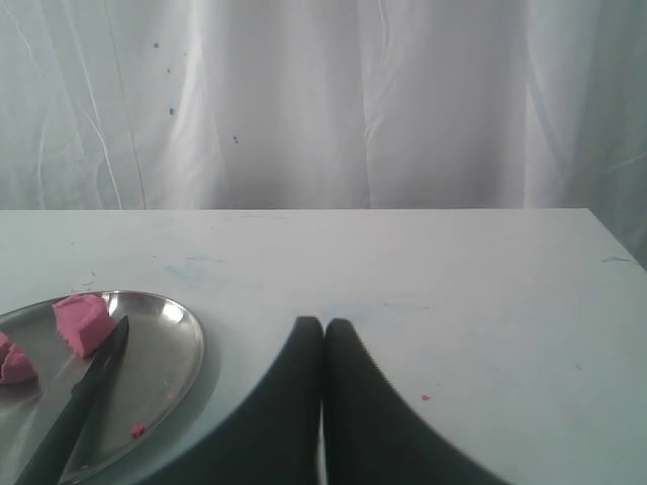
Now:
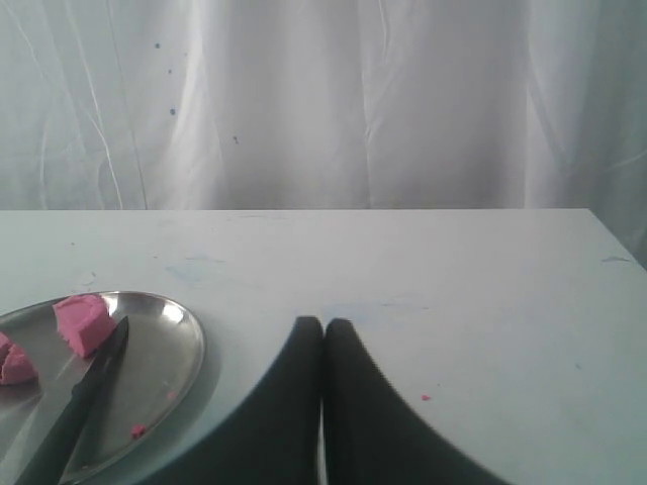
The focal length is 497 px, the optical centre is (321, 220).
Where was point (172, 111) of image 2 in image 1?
[171, 111]
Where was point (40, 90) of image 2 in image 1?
[40, 90]
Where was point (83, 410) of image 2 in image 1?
[83, 410]
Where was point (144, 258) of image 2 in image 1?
[143, 257]
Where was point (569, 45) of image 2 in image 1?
[569, 46]
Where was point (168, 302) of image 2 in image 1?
[168, 302]
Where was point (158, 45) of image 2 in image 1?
[157, 45]
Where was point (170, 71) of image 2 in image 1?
[169, 70]
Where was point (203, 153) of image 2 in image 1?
[203, 152]
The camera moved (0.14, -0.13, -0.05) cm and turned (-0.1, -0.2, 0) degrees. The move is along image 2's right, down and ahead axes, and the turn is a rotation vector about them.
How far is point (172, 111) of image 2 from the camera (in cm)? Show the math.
Match in image 1: (171, 111)
Lens distortion: small
Corrected for the turn = (171, 111) rotated by (0.1, 0.2, 0) degrees = (173, 110)
Disparity in x = 173 - 172 = 1 px, too small to triangulate
Depth by eye ≈ 75.1 cm
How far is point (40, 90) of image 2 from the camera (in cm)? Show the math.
Match in image 1: (40, 90)
Lens distortion: small
Corrected for the turn = (40, 90) rotated by (0.1, 0.2, 0) degrees = (42, 89)
Disparity in x = 42 - 40 = 2 px, too small to triangulate
Depth by eye ≈ 77.6 cm
